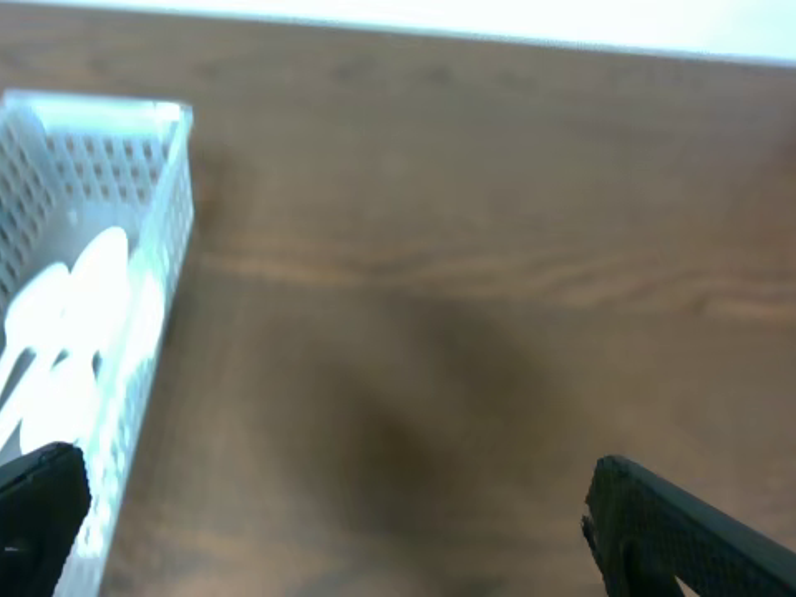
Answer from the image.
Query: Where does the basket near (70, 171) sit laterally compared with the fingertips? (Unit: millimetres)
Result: 191 mm left
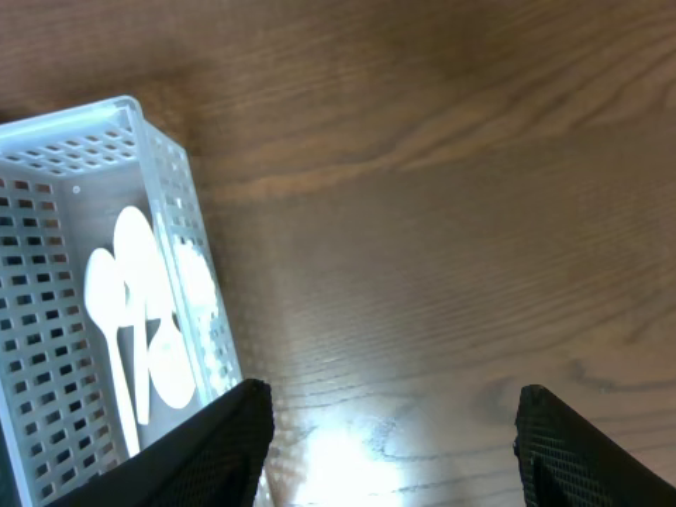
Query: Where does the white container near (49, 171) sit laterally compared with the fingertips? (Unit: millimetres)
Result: 253 mm left
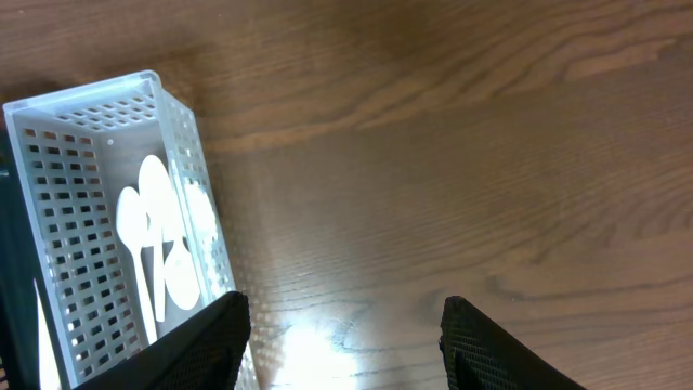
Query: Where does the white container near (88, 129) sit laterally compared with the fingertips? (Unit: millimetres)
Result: 249 mm left
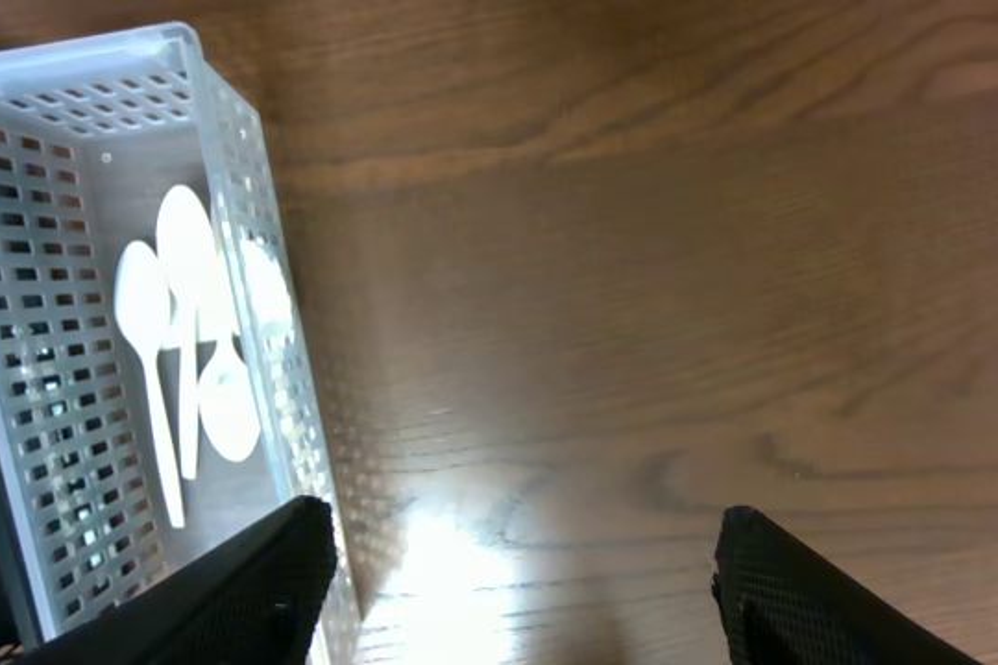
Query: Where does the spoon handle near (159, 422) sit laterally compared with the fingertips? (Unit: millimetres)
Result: 212 mm left
